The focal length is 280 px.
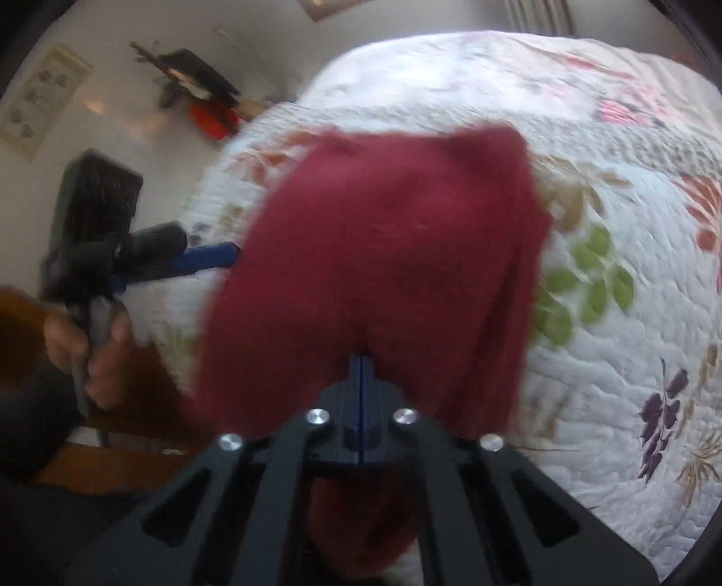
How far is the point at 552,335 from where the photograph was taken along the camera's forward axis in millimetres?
145

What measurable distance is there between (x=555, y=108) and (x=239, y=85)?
8.509ft

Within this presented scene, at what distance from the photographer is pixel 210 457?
2.29 inches

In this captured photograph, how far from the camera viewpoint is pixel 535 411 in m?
0.134

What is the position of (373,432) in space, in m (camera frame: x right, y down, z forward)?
(0.003, 0.041, 0.076)

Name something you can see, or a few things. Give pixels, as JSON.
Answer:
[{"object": "red knitted garment", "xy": [397, 253]}, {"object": "bed", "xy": [609, 316]}]

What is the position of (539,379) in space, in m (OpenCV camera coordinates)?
(0.106, 0.051, 0.138)

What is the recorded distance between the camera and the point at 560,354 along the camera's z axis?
0.140 meters

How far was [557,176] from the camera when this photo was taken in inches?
6.93

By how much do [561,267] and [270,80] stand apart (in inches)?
116.54

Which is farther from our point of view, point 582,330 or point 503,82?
point 503,82

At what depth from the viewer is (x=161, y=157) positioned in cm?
161.7

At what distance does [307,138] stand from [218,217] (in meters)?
0.193

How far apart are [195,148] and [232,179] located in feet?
7.078

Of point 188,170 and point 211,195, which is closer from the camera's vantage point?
point 211,195

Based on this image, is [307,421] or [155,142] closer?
[307,421]

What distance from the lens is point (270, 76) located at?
1.926m

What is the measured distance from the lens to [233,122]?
5.718ft
